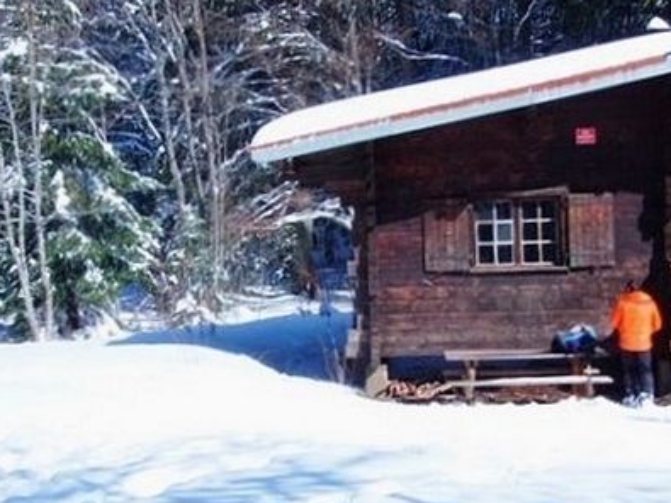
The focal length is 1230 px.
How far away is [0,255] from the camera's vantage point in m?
27.8

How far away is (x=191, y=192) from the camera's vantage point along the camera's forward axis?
29504 mm

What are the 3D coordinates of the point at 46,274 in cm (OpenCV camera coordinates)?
(-617, 49, 2604)

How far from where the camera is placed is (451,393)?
14960 millimetres

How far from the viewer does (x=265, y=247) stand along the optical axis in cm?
2887

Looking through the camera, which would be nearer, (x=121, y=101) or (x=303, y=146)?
(x=303, y=146)

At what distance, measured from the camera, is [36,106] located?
26246mm

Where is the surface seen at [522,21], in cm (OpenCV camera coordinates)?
(364, -450, 2391)

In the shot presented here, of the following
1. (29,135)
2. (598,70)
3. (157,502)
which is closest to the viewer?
(157,502)

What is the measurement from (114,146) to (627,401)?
18490 millimetres

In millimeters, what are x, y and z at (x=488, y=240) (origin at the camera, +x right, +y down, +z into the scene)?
(1845, -142, 14995)

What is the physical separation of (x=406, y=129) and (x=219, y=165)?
13.9m

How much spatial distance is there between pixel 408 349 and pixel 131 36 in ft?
55.4

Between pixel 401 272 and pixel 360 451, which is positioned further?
pixel 401 272

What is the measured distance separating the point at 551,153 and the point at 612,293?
181 cm

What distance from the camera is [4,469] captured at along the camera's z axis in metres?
9.76

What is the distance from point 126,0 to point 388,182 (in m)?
14.6

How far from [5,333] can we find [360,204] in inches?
605

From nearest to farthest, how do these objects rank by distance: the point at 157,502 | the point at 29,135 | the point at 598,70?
1. the point at 157,502
2. the point at 598,70
3. the point at 29,135

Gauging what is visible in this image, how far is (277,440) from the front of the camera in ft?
33.2

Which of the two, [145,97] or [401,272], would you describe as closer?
[401,272]

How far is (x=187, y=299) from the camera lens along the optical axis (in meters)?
24.8

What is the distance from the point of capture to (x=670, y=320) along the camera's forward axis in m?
14.7
